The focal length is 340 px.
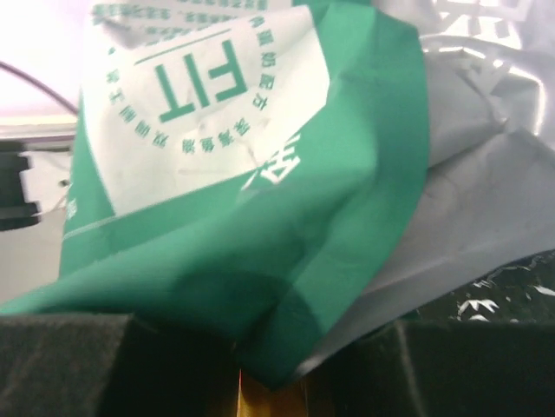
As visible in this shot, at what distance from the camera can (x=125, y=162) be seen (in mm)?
72

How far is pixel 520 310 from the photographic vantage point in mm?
213

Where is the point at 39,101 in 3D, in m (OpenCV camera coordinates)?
(-0.400, -0.186, 0.564)

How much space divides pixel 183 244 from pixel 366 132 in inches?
1.79

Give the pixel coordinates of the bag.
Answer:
(260, 173)

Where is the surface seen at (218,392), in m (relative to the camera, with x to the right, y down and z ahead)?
(-0.012, 0.036, 0.068)

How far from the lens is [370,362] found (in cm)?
4.7

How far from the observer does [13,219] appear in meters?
0.345

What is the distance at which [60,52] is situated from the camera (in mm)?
506

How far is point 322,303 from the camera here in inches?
2.84

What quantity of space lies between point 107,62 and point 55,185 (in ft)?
1.124

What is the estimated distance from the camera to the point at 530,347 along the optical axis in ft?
0.105

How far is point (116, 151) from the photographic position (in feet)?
0.236

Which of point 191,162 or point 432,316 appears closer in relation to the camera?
point 191,162

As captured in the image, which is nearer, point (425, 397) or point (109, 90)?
point (425, 397)

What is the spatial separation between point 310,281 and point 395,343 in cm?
3.5

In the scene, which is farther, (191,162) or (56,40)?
(56,40)

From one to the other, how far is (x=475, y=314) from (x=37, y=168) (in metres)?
0.422
